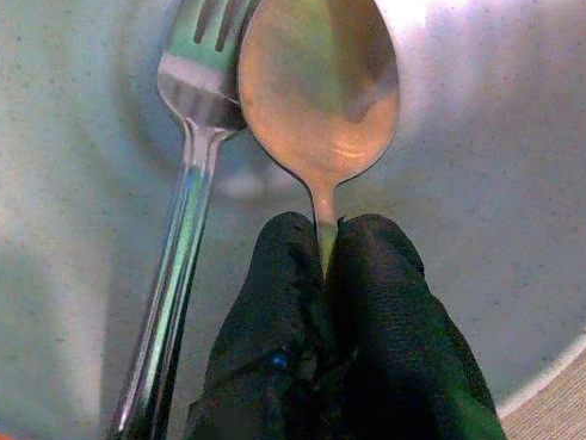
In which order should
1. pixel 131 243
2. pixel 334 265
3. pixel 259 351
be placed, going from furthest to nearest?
1. pixel 131 243
2. pixel 334 265
3. pixel 259 351

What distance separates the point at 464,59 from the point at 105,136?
0.294ft

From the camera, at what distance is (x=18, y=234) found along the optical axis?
0.298 ft

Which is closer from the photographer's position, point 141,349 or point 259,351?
point 259,351

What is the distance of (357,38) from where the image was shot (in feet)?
0.35

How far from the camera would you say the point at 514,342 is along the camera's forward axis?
95mm

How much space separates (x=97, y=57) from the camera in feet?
0.34

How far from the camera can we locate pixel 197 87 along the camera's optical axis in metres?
0.10

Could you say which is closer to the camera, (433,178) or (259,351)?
(259,351)

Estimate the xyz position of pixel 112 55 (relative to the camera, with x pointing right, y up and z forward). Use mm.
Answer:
(-41, 37, 107)

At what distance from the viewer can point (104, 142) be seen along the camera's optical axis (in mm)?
107

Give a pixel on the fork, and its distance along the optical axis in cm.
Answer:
(196, 115), 10.5 cm

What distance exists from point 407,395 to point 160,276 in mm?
56

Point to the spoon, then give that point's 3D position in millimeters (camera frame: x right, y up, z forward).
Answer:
[318, 66], at (6, 34, 105)

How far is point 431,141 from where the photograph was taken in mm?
124

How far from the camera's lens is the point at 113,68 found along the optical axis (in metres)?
0.11

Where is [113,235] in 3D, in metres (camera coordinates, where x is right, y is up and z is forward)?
(-0.038, -0.003, 0.103)

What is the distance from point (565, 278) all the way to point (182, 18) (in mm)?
97
